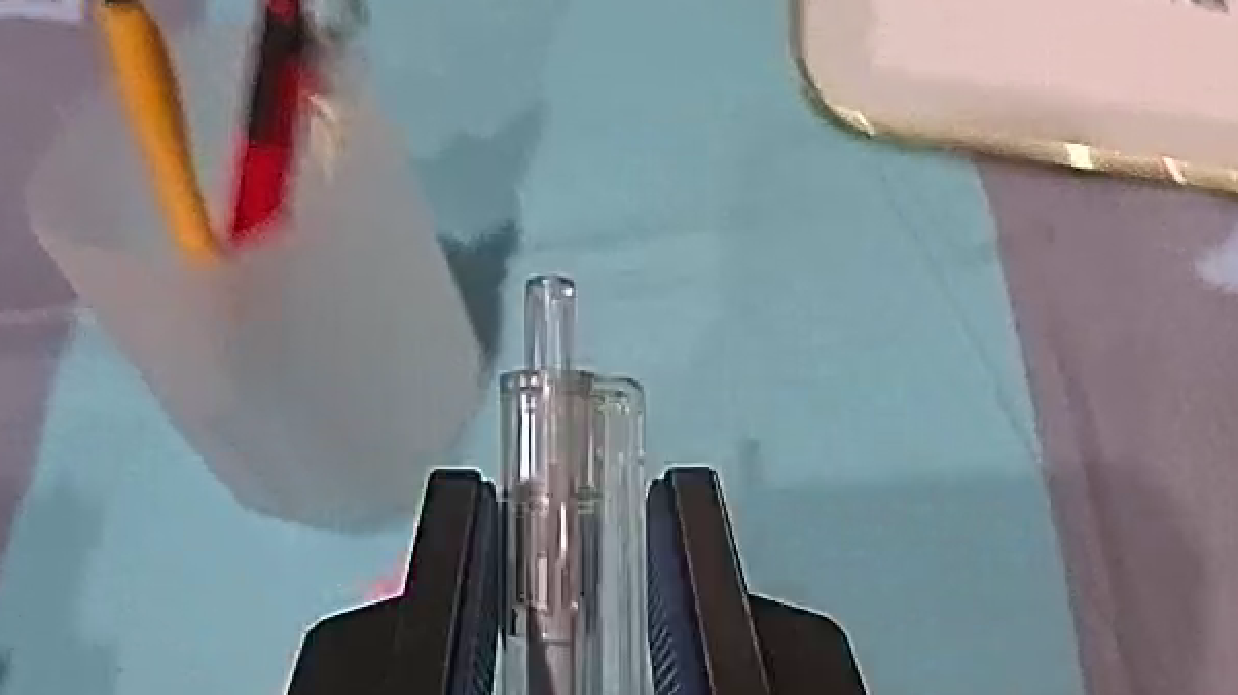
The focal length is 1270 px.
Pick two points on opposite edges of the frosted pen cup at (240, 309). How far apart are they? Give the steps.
Real size ~ 6.8 cm
Endpoints: (140, 374), (419, 196)
Size in pixels = sqrt((419 - 140)**2 + (374 - 196)**2) = 331 px
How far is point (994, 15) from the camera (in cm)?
30.8
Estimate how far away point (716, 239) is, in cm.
32.1
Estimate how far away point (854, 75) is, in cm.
33.0
